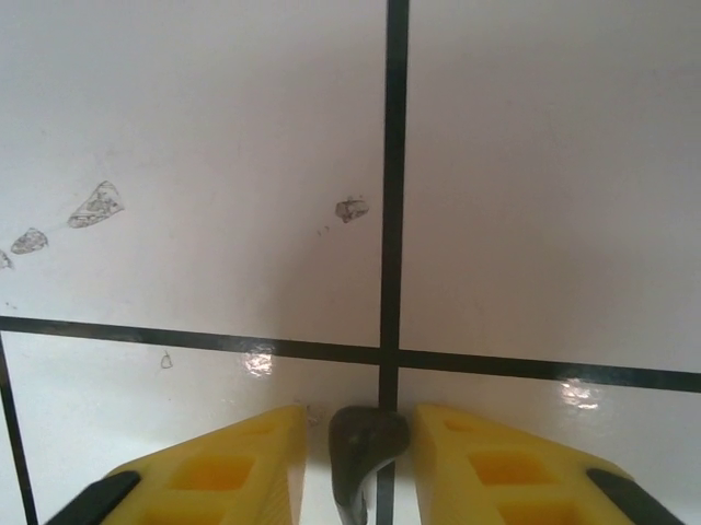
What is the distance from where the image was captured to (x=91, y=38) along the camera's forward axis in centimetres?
8.5

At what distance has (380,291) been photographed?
8.6 cm

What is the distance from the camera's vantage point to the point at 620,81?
70mm

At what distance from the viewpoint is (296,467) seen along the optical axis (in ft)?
0.265

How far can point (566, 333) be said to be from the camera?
8.1 centimetres

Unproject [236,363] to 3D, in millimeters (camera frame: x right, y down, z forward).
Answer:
(-25, 22, 96)

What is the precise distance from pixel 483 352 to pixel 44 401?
0.359 feet

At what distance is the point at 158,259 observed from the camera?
0.309 ft

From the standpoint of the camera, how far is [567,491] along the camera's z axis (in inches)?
2.28

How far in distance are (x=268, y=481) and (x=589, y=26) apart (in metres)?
0.086

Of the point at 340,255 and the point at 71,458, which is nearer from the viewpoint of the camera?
the point at 340,255

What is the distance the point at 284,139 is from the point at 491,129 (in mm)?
38

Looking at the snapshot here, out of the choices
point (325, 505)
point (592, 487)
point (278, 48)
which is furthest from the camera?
point (325, 505)

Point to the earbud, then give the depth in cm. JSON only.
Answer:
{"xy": [365, 448], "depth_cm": 8.4}

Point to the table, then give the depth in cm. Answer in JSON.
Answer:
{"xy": [197, 164], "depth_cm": 8.7}

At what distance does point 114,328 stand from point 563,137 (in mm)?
102

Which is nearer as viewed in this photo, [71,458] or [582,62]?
[582,62]

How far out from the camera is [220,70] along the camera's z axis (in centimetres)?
8.2

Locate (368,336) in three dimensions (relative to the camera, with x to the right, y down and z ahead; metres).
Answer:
(0.004, 0.014, 0.089)
